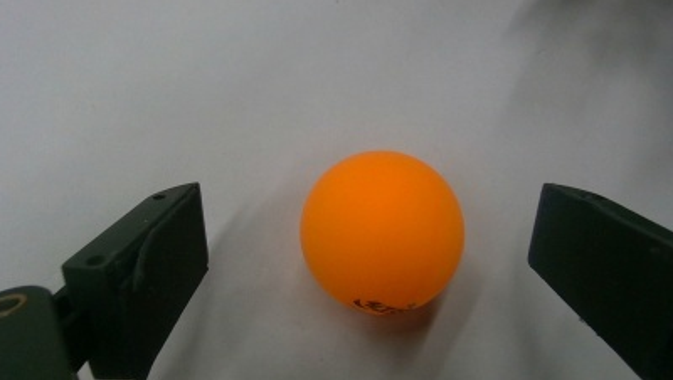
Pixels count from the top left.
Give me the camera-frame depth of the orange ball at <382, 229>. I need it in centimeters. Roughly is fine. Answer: I'd say 7 centimeters.
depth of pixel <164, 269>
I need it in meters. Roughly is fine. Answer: 0.07 meters, roughly.
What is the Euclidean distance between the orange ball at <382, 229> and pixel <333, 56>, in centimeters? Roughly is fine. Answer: About 9 centimeters.
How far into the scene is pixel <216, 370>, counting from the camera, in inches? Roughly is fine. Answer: Depth: 4 inches.
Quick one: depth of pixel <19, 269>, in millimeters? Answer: Close to 99 millimeters.
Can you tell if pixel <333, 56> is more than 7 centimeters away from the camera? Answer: yes
